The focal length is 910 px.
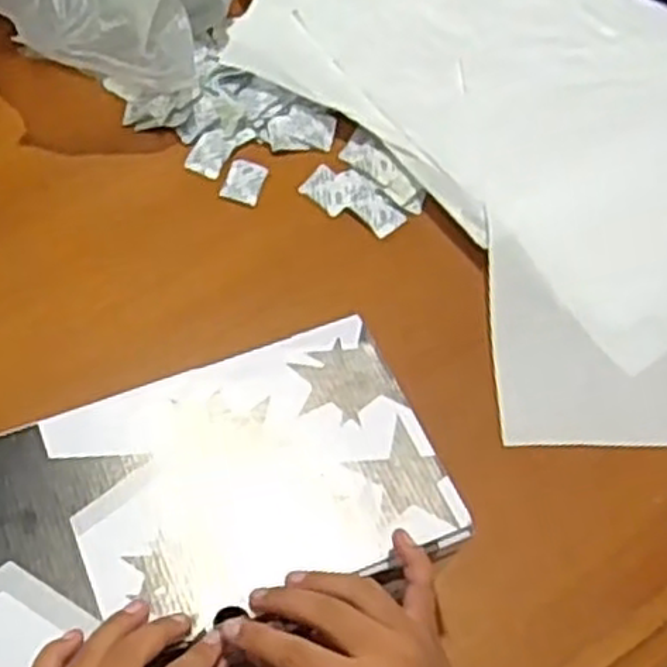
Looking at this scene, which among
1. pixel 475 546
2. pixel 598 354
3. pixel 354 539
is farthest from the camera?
pixel 598 354

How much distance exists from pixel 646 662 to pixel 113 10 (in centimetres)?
56.3

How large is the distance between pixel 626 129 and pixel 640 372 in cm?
20.1

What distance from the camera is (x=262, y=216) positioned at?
71.6 centimetres

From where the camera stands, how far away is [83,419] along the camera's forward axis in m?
0.503

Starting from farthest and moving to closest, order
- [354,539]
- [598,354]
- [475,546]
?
1. [598,354]
2. [475,546]
3. [354,539]

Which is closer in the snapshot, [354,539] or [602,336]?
[354,539]

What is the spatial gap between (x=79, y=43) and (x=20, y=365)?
237 millimetres

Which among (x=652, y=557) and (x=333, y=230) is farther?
(x=333, y=230)

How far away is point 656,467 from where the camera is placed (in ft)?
2.120

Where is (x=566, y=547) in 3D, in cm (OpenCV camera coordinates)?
(14.9, 14.1, 61.6)

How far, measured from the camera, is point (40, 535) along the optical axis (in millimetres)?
466

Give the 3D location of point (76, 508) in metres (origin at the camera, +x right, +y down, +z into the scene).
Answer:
(-0.139, 0.095, 0.476)

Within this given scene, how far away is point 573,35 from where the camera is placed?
2.587ft

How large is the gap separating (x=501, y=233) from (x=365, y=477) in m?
0.266

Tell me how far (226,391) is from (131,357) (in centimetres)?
15.9

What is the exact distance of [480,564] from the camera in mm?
601

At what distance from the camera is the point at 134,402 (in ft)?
1.691

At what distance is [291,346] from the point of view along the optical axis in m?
0.541

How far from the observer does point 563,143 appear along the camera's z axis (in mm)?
741

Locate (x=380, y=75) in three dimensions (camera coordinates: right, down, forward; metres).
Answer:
(0.033, -0.204, 0.761)

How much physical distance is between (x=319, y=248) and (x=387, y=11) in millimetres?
225

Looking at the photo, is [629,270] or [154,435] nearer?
[154,435]
